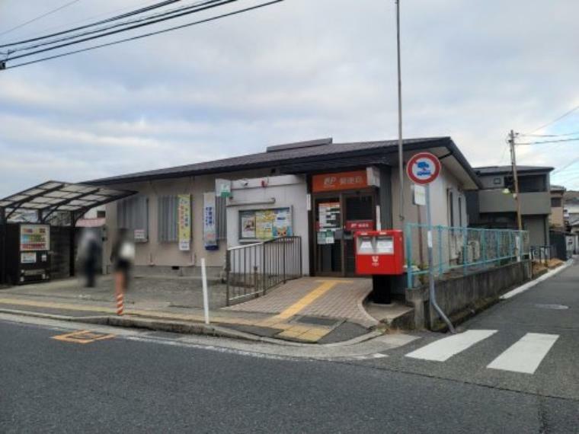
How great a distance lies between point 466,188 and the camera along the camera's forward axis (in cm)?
2153

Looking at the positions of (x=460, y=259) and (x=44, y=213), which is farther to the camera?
(x=44, y=213)

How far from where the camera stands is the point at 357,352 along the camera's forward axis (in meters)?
6.76

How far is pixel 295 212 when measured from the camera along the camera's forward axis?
13.3 metres

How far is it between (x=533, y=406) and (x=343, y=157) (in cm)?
868

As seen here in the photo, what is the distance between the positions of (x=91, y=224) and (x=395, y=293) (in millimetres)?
8342

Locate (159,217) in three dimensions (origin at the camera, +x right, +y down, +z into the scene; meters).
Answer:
(-4.52, 0.01, 16.66)

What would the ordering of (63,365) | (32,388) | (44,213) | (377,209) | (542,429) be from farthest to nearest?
(44,213) → (377,209) → (63,365) → (32,388) → (542,429)

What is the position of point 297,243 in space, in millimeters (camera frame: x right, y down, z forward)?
(217, 714, 13000)

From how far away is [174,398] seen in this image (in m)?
4.65

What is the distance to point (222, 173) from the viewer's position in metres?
15.3

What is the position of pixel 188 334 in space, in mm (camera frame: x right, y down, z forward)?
(-1691, 1972, 8016)

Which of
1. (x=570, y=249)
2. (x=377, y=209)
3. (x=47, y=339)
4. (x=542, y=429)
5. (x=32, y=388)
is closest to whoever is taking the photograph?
(x=542, y=429)

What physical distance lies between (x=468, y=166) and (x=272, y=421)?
13951 mm

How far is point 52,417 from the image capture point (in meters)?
4.17

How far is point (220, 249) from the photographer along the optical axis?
1530cm

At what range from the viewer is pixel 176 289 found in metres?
13.1

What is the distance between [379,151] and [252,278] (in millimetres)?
4587

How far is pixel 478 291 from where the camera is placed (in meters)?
12.7

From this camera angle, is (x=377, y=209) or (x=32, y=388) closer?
(x=32, y=388)

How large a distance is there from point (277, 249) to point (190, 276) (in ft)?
13.9

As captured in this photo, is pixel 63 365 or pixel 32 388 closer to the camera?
pixel 32 388

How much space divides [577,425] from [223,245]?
476 inches
